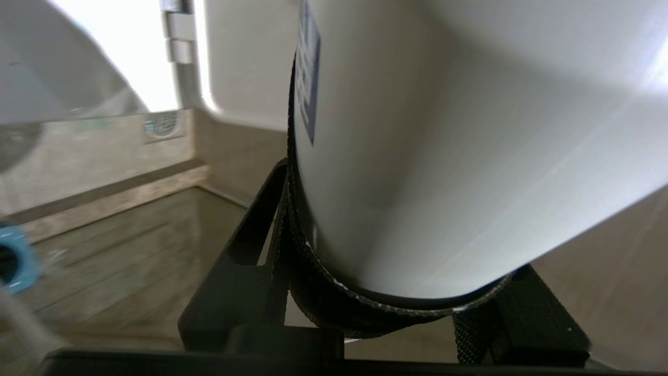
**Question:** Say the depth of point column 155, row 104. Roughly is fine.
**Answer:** around 33 cm

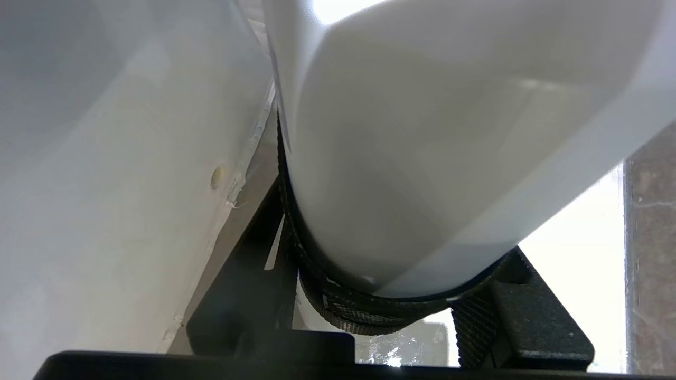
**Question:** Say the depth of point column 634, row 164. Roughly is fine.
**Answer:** around 30 cm

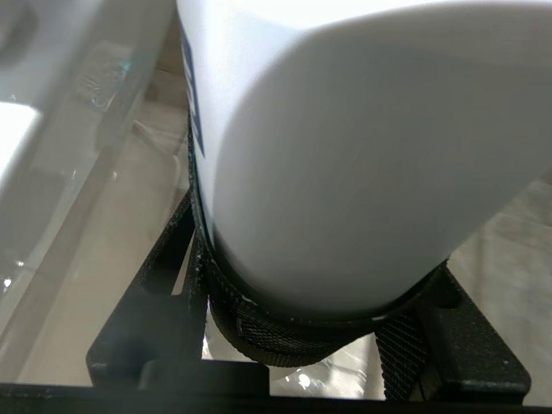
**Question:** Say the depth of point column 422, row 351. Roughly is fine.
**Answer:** around 8 cm

